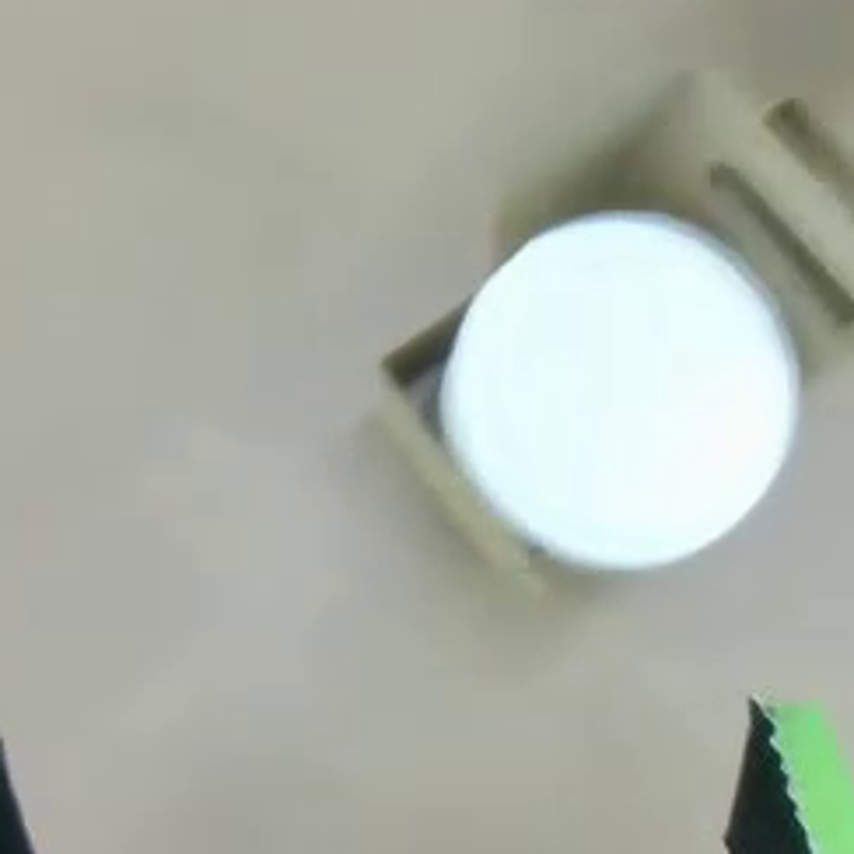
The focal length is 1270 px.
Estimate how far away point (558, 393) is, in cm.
31.4
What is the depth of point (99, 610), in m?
0.48
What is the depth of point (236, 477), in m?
0.49
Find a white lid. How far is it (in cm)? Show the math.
Pixel: (621, 369)
Edge pixels: (500, 269), (743, 512)
Size in the image = sqrt((743 - 500)**2 + (512 - 269)**2) = 344 px
True size ~ 8.8 cm
Depth = focal length * true size / size in the image = 1270 * 8.8 / 344 = 32.5 cm
